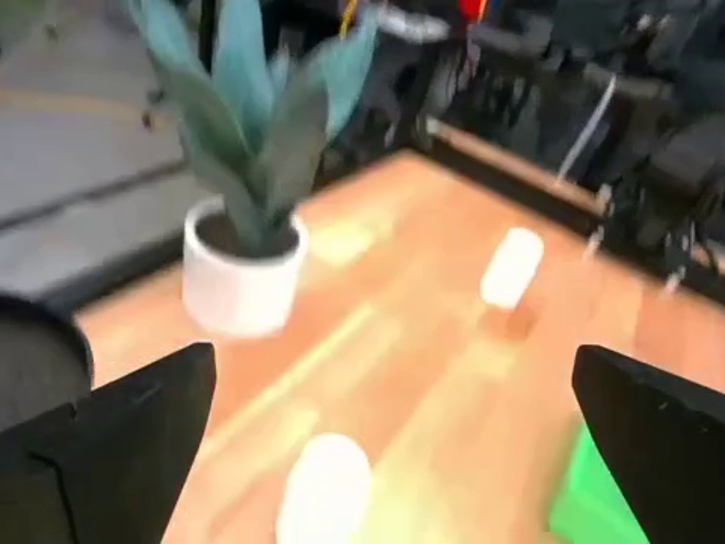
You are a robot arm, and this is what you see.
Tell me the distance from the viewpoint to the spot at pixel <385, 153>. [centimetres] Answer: 74.0 cm
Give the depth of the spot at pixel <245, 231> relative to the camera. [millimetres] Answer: 355 mm
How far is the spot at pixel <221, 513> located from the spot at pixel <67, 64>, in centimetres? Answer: 353.2 cm
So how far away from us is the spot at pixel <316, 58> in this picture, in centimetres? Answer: 33.7 cm
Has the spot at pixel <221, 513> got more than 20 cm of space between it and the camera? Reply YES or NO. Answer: YES
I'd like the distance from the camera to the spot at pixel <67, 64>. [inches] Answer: 116.7 in
